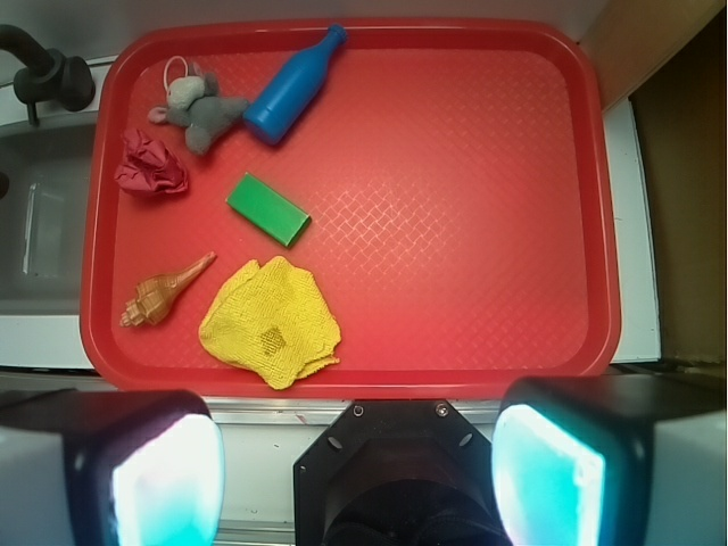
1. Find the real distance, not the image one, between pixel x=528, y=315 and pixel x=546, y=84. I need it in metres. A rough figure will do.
Pixel x=528, y=315 and pixel x=546, y=84 sit about 0.23 m from each other.
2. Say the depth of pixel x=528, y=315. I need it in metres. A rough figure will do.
Along the camera's viewing axis, pixel x=528, y=315 is 0.33 m out.
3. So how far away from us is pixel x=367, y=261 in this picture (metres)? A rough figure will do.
As far as I can tell, pixel x=367, y=261 is 0.33 m from the camera.
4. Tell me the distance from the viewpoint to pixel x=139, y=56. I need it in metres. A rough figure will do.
From the lens, pixel x=139, y=56 is about 0.35 m away.
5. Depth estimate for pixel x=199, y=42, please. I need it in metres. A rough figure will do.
The distance between the lens and pixel x=199, y=42 is 0.35 m.
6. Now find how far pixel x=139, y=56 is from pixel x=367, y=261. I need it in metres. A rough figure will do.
A string stretched from pixel x=367, y=261 to pixel x=139, y=56 would measure 0.30 m.
